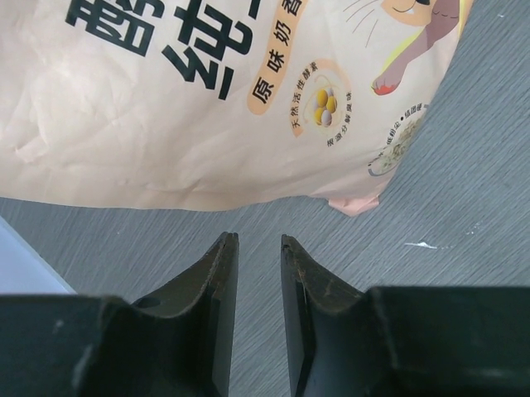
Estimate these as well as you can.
What about the bag near (212, 105), within 4.3 inches of the jaw tips?
yep
